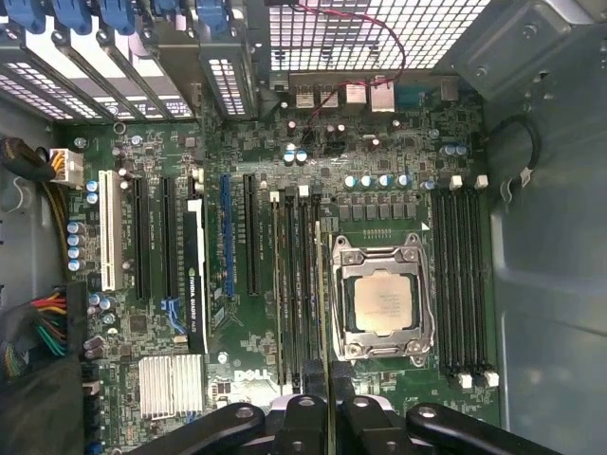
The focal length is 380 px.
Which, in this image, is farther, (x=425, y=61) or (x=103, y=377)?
(x=103, y=377)

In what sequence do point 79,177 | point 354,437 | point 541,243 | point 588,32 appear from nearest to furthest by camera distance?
point 354,437 → point 588,32 → point 541,243 → point 79,177

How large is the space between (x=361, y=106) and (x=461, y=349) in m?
0.198

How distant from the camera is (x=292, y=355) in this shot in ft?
0.922

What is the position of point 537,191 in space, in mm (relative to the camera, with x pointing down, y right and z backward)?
(-27, 155, -246)

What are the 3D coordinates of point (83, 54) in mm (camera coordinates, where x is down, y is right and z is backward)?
(-89, -108, -185)

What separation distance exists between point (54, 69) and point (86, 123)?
3.35 inches

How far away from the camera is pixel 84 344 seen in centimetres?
26.3

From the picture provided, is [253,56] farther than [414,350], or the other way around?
[414,350]

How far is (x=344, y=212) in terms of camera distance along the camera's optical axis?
0.925 feet

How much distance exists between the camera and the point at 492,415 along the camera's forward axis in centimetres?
29.0

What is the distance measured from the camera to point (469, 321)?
11.36 inches

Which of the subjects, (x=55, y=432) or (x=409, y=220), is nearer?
(x=55, y=432)

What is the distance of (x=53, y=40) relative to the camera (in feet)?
0.567

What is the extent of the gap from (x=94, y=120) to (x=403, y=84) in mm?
229

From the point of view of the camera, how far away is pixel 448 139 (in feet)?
0.971

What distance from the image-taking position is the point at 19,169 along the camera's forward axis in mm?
220

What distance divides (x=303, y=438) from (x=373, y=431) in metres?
0.017

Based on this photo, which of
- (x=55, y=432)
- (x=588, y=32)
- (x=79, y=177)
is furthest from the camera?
(x=79, y=177)

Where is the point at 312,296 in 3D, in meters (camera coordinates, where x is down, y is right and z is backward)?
(0.048, 0.008, -0.284)

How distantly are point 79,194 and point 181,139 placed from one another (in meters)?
0.086

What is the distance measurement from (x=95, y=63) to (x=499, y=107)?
264mm

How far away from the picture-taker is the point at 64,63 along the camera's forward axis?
0.192m
